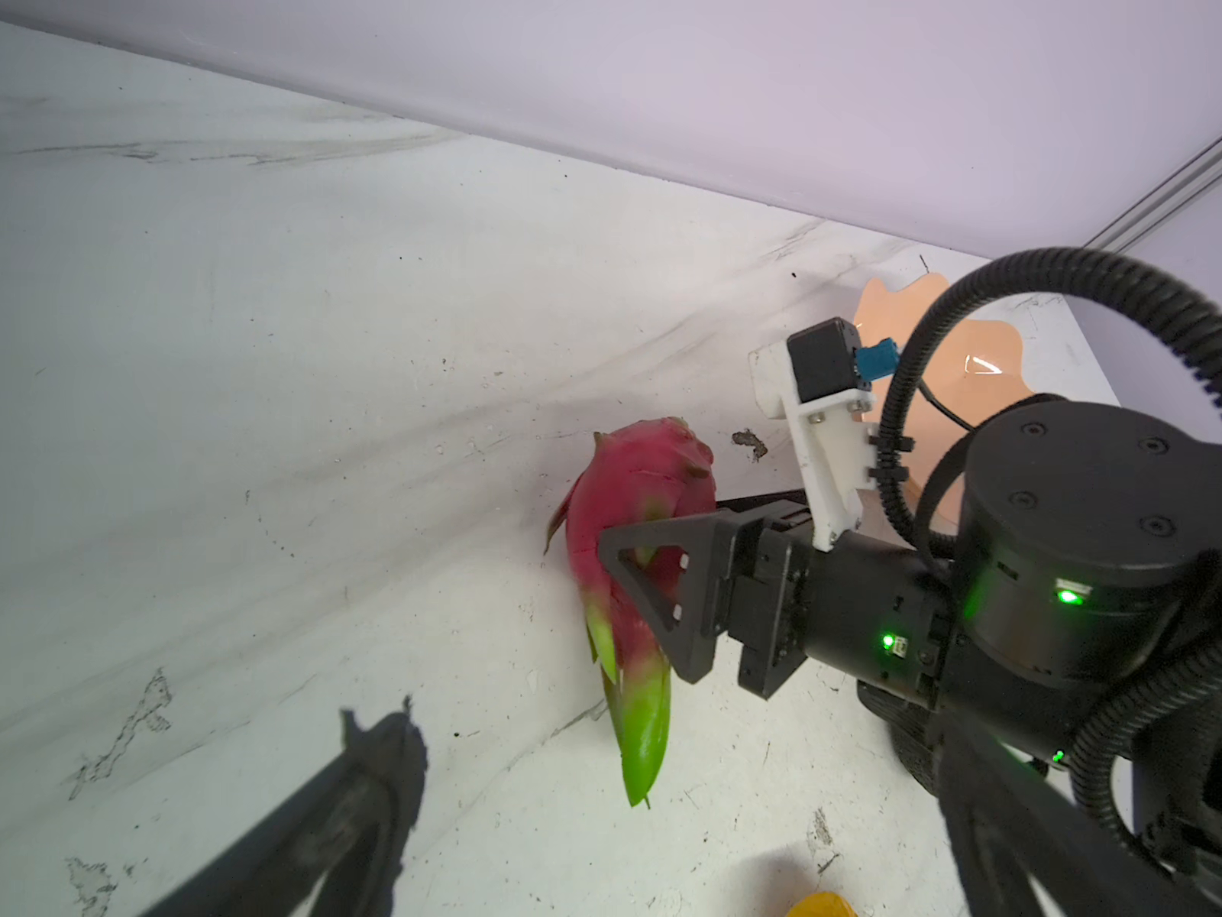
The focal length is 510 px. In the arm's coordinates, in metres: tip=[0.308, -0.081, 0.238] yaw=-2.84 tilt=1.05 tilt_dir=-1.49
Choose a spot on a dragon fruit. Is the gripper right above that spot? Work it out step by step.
Dragon fruit: at (642, 492)
Going straight down, the gripper lands at: (536, 765)
Gap right in the image ≈ 0.025 m
Gap up in the image ≈ 0.112 m
Image right, in the arm's axes = (cos(yaw), sin(yaw)) = (cos(-2.84), sin(-2.84)) = (-0.955, -0.297)
Image up, in the arm's axes = (-sin(yaw), cos(yaw)) = (0.297, -0.955)
Move = gap right × image right + gap up × image up = 0.025 × (-0.955, -0.297) + 0.112 × (0.297, -0.955) = (0.009, -0.114) m
New position = tip + move = (0.308, -0.081) + (0.009, -0.114) = (0.317, -0.195) m
Distance to move = √(0.009² + (-0.114)²) = 0.114 m
Lined up (within 0.02 m)? 0.114 ≥ 0.02, so no
